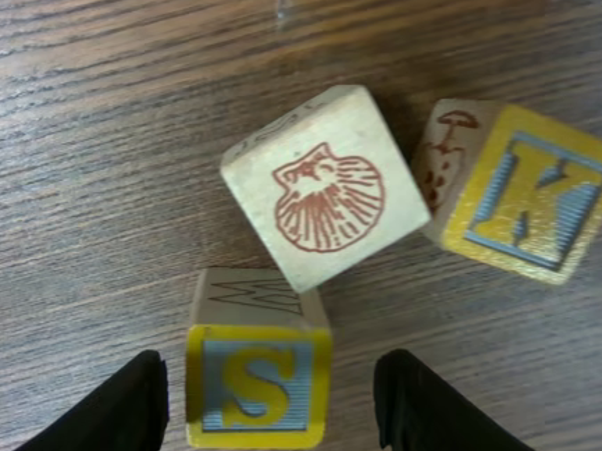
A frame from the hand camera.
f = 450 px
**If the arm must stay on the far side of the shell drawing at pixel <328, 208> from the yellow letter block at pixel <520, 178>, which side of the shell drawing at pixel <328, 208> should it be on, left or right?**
left

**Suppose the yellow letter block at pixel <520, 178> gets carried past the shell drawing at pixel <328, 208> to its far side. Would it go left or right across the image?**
left

